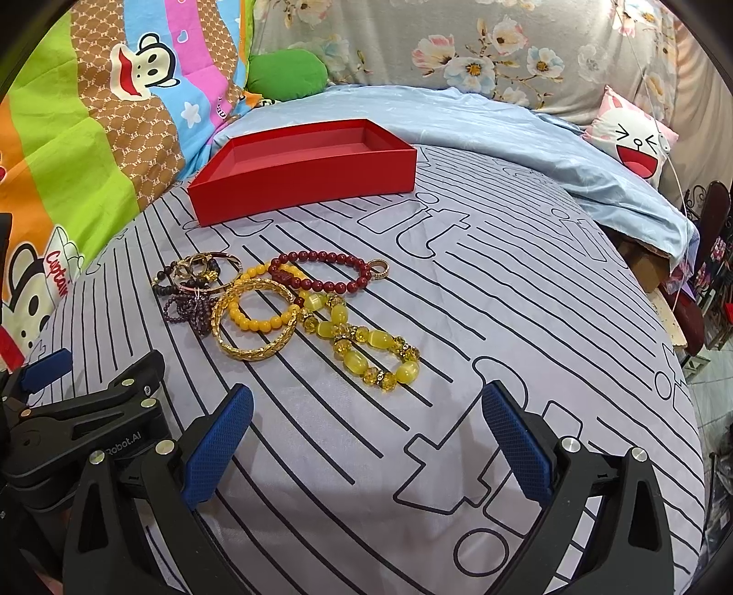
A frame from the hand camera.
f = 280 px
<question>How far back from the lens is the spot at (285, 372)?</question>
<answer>15.0 cm</answer>
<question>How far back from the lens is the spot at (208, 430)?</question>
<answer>7.5 cm</answer>
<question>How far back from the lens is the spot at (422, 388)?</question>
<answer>14.3 cm</answer>
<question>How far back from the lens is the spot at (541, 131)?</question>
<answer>63.9 cm</answer>
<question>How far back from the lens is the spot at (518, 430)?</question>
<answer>7.8 cm</answer>
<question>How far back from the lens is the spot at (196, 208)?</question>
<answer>24.1 cm</answer>
